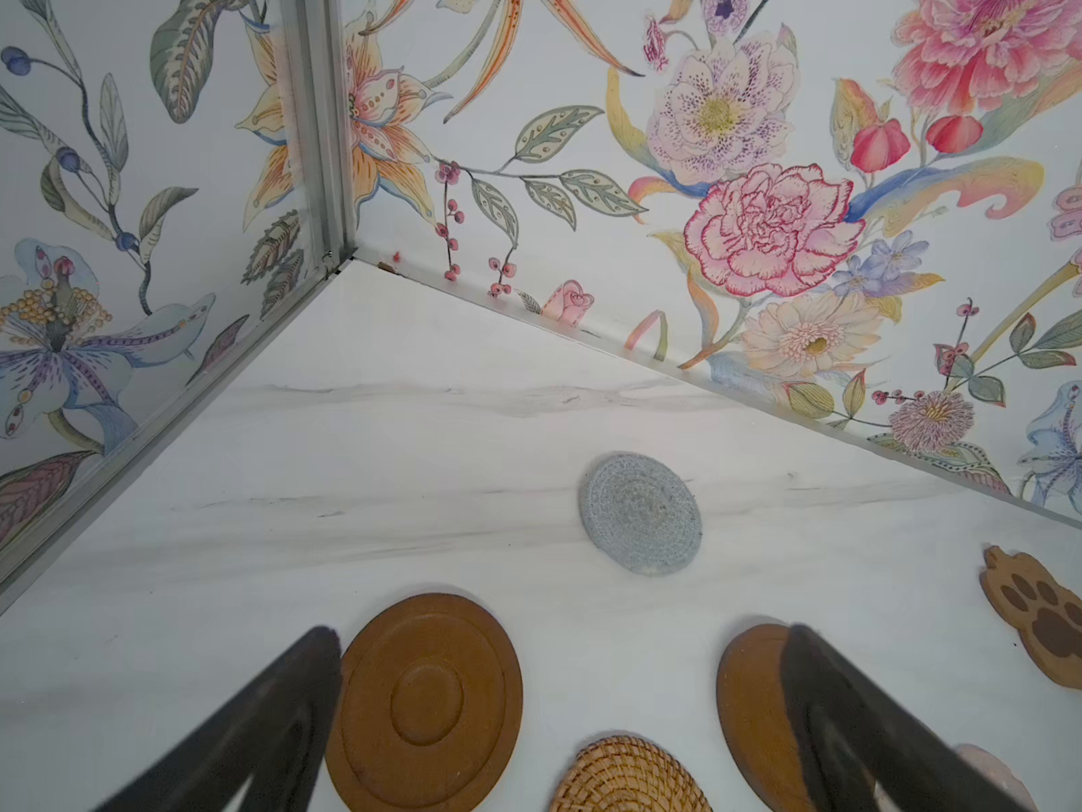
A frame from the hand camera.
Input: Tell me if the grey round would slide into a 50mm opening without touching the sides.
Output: Nope
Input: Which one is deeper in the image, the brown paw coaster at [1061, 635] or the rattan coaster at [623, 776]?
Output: brown paw coaster
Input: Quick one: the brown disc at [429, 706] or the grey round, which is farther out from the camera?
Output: grey round
